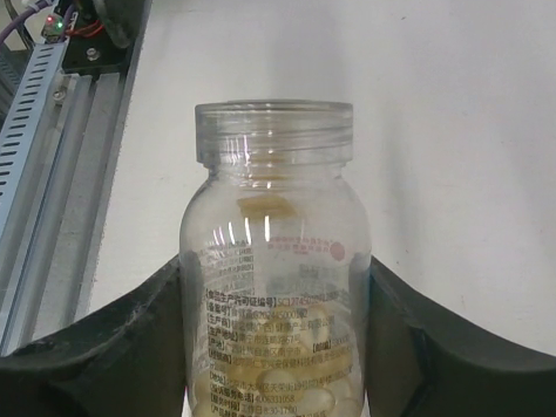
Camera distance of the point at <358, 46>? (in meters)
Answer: About 0.447 m
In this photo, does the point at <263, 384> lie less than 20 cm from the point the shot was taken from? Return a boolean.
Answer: True
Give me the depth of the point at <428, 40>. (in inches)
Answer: About 17.4 in
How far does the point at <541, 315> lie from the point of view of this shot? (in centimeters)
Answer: About 29.8 cm
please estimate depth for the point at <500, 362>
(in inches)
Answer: About 2.6 in
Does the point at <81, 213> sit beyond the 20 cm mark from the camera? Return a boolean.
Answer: True
